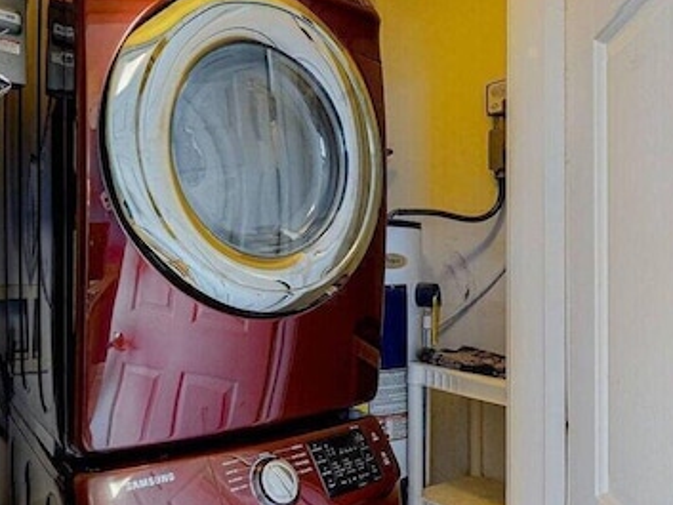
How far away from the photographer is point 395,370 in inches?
62.2

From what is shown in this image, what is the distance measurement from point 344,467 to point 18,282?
0.80 meters

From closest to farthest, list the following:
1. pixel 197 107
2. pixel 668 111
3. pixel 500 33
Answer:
pixel 668 111
pixel 197 107
pixel 500 33

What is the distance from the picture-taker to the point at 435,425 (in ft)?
6.12

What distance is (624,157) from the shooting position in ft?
2.57

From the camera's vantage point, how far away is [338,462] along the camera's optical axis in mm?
1049

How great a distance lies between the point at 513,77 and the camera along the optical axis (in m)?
1.16

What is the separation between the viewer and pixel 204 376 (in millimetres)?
905

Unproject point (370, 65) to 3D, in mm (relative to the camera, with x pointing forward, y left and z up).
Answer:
(1199, -62, 389)

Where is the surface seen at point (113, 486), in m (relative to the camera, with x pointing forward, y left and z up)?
(0.79, 0.34, -0.36)

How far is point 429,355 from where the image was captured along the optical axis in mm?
1629

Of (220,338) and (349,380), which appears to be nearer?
(220,338)

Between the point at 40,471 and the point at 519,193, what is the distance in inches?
41.5

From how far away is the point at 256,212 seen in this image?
3.46 ft

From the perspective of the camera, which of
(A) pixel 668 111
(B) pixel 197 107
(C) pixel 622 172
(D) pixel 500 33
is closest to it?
(A) pixel 668 111

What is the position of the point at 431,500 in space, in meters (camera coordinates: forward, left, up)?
(1.52, -0.24, -0.66)

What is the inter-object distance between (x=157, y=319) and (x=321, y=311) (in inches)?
13.1

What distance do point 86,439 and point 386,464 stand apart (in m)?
0.60

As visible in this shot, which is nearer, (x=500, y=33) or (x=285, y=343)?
(x=285, y=343)

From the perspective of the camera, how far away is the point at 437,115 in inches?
78.0

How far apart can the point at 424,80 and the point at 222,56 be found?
3.89ft

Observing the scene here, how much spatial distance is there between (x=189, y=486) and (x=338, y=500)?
0.29m
